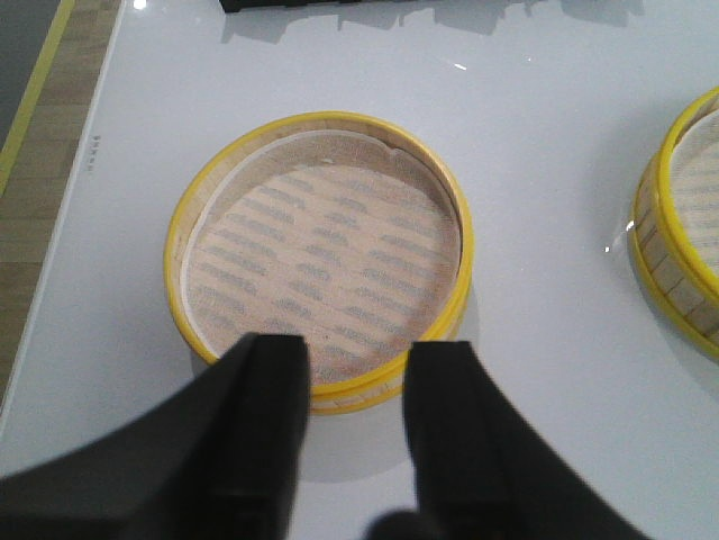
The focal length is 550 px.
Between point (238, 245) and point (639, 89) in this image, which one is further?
point (639, 89)

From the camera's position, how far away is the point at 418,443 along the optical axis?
0.091m

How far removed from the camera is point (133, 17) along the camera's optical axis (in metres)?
0.608

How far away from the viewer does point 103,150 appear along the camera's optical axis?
0.533m

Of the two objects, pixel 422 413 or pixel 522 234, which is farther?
pixel 522 234

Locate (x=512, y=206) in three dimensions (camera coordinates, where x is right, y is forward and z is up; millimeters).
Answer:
(125, 452, 32)

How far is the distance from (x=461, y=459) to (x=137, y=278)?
44.1 cm

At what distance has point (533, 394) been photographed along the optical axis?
1.262 ft

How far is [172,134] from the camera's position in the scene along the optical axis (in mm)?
532

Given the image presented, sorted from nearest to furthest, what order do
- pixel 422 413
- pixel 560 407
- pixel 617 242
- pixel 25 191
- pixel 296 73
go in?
pixel 422 413 < pixel 560 407 < pixel 617 242 < pixel 296 73 < pixel 25 191

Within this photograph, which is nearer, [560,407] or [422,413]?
[422,413]

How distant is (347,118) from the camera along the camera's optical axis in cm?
44.5

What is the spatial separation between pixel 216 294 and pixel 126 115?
0.767 feet

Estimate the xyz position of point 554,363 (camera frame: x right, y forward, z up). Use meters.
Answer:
(0.137, 0.391, -0.084)

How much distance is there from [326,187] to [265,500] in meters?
0.394

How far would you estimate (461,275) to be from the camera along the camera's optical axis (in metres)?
0.369

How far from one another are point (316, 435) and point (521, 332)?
167 millimetres

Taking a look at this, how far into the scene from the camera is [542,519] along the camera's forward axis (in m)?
0.067

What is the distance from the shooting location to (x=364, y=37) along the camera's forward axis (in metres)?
0.553

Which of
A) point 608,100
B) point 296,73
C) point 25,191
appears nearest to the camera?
point 608,100

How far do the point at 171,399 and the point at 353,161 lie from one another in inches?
15.19

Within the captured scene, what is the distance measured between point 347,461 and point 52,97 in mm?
1776

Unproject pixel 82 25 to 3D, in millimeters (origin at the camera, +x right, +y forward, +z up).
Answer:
(-939, 1878, 742)
